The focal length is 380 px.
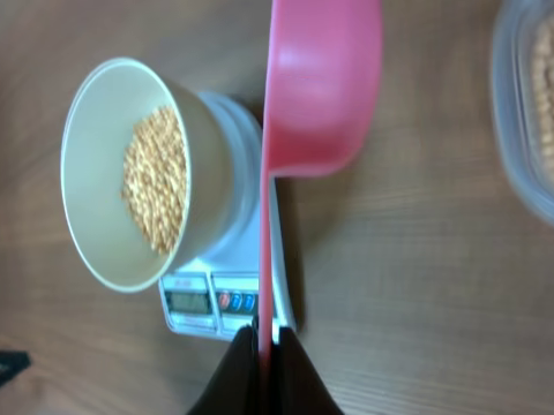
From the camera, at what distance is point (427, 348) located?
0.816 feet

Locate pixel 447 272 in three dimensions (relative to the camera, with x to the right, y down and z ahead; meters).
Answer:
(0.108, 0.041, 0.240)

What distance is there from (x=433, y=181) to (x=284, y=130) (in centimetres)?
16.8

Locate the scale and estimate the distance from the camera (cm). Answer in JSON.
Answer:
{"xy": [215, 302], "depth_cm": 33.6}

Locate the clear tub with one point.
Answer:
(513, 138)

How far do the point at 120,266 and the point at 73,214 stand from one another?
0.216 ft

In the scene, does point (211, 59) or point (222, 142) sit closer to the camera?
point (222, 142)

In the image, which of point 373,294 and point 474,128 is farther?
point 373,294

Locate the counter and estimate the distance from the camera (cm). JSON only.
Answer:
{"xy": [421, 289], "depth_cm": 24.9}

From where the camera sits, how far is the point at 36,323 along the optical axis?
62.2 centimetres

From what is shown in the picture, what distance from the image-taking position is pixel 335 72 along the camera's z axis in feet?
0.339

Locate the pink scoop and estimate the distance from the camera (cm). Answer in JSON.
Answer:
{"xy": [323, 81], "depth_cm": 10.3}

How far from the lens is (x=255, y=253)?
11.82 inches

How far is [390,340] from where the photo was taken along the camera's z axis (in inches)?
10.36

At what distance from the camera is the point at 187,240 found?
23.8 cm

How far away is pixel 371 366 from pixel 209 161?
0.186 metres

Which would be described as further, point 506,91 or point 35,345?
point 35,345

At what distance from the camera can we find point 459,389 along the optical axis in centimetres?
23.8

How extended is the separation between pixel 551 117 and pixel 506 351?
13.6cm

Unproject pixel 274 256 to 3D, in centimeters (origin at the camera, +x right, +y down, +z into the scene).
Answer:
(-0.2, 3.8, 29.3)

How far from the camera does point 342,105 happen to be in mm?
107
